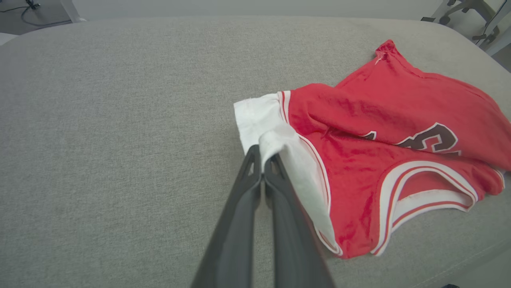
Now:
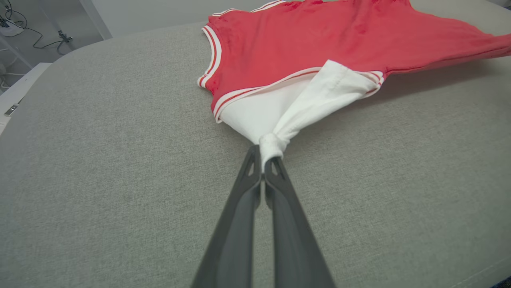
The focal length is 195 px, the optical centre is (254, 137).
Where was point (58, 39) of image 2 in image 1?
[23, 5]
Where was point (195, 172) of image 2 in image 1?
[132, 189]
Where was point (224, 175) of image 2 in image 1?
[161, 194]
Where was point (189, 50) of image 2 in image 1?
[149, 52]
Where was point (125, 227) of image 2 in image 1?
[55, 241]
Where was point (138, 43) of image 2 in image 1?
[97, 35]
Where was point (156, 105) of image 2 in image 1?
[103, 112]
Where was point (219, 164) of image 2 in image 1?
[158, 183]
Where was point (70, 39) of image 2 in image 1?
[37, 6]
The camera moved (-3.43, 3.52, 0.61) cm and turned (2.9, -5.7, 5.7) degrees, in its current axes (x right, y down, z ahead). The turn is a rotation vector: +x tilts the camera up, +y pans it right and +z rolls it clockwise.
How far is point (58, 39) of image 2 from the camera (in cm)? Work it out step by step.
Match in image 1: (23, 5)
Lens distortion: too large to triangulate
Depth by eye ≈ 99.8 cm
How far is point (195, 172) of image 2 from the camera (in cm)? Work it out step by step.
Match in image 1: (132, 189)
Lens distortion: small
With the camera's turn undone = (132, 189) rotated by (-2.9, 5.7, -5.7) degrees = (162, 207)
Parallax in y = 207 - 172 = 35 px
Pixels from centre = 207 - 137 = 70 px
Depth = (focal length * move down - pixels from centre * move ahead) / parallax = (195 * 3.52 - 70 * 0.61) / 35 = (686.4 - 42.7) / 35 = 643.7 / 35 = 18.4 cm
